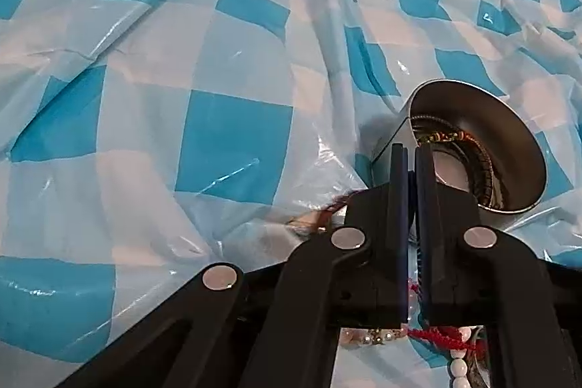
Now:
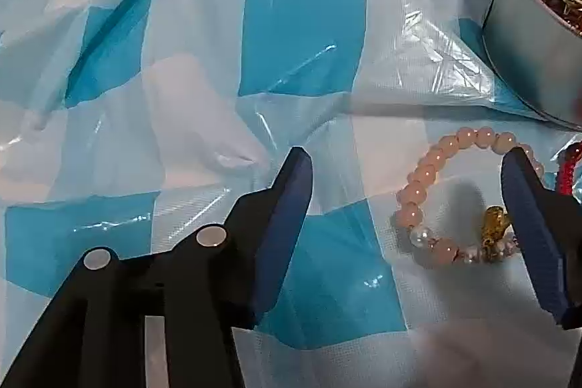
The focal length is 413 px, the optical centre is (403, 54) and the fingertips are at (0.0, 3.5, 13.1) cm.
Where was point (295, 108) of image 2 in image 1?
[222, 209]
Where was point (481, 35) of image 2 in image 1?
[370, 169]
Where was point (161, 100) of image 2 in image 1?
[118, 185]
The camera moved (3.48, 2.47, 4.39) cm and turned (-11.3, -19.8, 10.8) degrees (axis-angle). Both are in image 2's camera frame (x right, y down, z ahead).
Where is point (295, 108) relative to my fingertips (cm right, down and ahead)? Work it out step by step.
Match in image 1: (222, 209)
Lens distortion: too large to triangulate
Depth ≈ 16.4 cm
Right of the camera ≈ -4.5 cm
Down from the camera ≈ 2.2 cm
From the fingertips = (right, down, depth) - fingertips = (-4.5, 2.2, 16.4) - (0.0, 3.5, 13.1) = (-4.5, -1.3, 3.3) cm
Would closing now pinch that exact spot? no
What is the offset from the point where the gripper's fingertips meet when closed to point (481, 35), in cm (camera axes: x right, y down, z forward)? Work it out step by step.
Match in image 1: (370, 169)
Lens distortion: small
With the camera's turn undone = (370, 169) rotated by (11.3, 19.8, -10.8) degrees = (529, 78)
Disparity in x = 529 - 481 = 48 px
Pixels from centre = 529 - 403 = 126 px
Depth = (focal length · move right - pixels from centre · move ahead) / disparity = (413 · 3.48 - 126 · 4.39) / 48 = (1437.24 - 553.14) / 48 = 884.1 / 48 = 18.4 cm
Right of the camera = (x - centre x) · depth / focal length = (481 - 403) · 18.4 / 413 = 3.5 cm
Down from the camera = (y - centre y) · depth / focal length = (35 - 54) · 18.4 / 413 = -0.8 cm
From the fingertips = (right, down, depth) - fingertips = (3.5, -0.8, 18.4) - (0.0, 3.5, 13.1) = (3.5, -4.3, 5.3) cm
Would closing now pinch that exact spot? no
